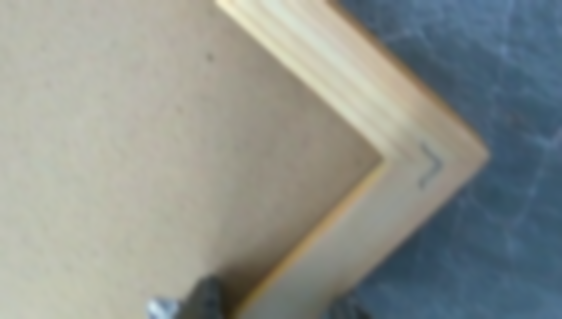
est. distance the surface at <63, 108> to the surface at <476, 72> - 9.9 cm
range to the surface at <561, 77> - 13.1 cm
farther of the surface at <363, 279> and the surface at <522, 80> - The surface at <363, 279>
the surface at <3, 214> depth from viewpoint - 15.8 cm
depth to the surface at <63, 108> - 14.6 cm
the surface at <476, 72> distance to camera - 13.4 cm
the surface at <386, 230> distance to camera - 13.8 cm
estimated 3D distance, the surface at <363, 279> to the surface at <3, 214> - 9.9 cm
